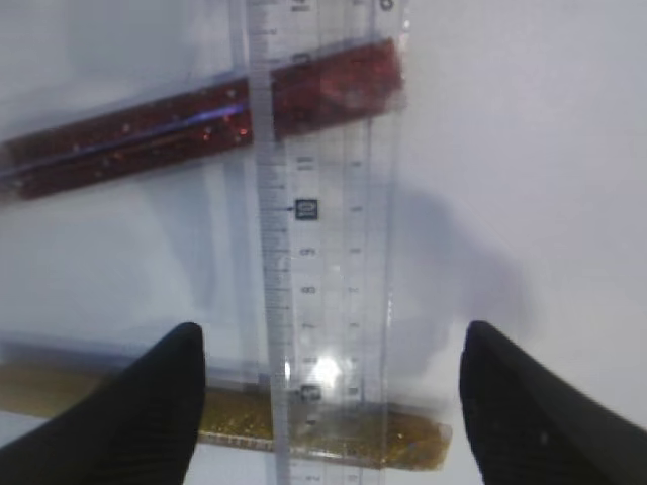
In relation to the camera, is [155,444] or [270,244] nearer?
[155,444]

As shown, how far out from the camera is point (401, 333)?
0.134 meters

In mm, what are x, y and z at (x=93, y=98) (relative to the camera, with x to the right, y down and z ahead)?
(-50, -28, 109)

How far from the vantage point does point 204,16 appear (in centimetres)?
10.1

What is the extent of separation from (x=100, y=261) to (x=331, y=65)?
0.252 ft

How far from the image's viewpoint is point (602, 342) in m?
0.132

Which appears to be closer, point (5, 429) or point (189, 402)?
point (189, 402)

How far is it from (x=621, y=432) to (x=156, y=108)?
0.099m

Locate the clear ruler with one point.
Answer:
(324,232)

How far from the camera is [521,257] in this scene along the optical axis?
122 millimetres

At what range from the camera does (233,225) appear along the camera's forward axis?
0.398 feet

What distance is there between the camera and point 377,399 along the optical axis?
135 millimetres

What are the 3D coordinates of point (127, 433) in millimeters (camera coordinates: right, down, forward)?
(-31, 32, 78)

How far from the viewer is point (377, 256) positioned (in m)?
0.116

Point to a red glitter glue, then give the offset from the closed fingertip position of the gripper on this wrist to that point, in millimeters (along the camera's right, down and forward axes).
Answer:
(203, 115), offset (-27, -54, -20)

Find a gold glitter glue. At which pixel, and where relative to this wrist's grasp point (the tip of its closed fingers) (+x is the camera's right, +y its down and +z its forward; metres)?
(412, 441), offset (0.022, 0.028, 0.018)

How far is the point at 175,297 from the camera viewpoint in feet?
0.431

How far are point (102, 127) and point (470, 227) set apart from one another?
0.085m

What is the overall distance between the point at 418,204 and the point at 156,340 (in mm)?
80

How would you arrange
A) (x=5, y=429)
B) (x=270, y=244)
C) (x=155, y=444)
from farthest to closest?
(x=5, y=429) > (x=270, y=244) > (x=155, y=444)
